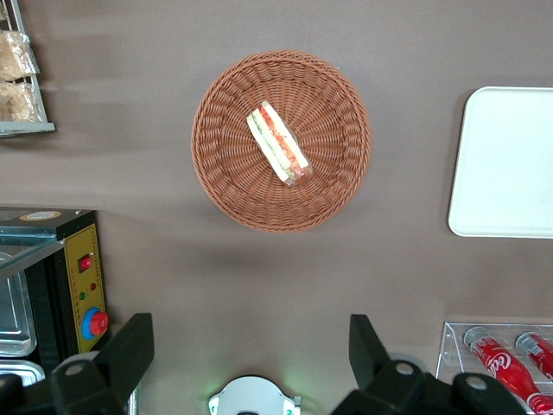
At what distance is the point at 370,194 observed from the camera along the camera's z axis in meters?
0.618

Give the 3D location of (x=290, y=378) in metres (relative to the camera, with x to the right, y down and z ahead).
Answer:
(0.026, 0.360, 0.722)

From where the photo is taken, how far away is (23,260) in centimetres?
44.3

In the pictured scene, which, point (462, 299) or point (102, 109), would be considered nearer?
point (102, 109)

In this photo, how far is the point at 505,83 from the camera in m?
0.565

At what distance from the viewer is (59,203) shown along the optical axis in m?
0.635

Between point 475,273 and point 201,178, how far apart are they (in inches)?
21.74

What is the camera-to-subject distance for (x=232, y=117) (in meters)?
0.580

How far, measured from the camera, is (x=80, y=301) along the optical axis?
58.4 cm

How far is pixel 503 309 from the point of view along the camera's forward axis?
0.671 meters

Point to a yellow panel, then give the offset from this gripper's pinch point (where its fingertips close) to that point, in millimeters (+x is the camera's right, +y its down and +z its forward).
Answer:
(83, 283), offset (-336, 74, 429)

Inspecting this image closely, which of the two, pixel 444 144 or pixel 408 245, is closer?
pixel 444 144

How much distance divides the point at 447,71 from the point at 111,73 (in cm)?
57.2

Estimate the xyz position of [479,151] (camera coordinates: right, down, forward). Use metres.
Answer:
(0.356, -0.107, 0.592)

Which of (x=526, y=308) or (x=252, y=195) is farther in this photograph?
(x=526, y=308)

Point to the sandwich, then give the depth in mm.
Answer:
[279, 144], 503 mm

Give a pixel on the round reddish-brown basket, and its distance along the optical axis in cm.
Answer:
(216,177), 58.6 cm

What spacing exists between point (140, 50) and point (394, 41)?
0.426m

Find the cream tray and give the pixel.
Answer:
(509,164)

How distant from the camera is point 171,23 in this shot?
0.553 m

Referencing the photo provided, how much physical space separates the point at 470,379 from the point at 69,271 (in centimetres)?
61.0
